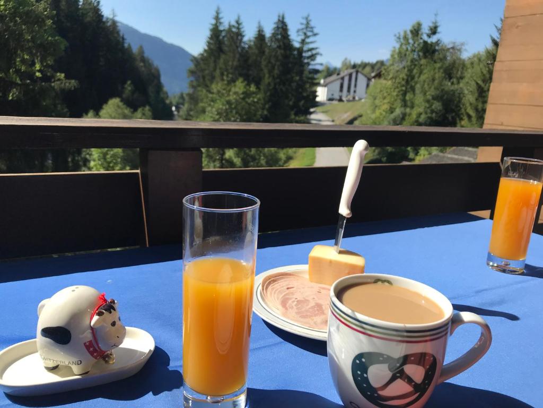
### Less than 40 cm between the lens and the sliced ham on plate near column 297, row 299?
no

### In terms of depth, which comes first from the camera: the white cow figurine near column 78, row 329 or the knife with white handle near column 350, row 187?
white cow figurine

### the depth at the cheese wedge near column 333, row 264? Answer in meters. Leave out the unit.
0.745

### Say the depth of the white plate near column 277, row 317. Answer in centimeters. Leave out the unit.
67.3

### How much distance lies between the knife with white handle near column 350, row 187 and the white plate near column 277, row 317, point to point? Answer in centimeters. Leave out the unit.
17.9

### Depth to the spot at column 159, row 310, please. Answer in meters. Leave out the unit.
0.702

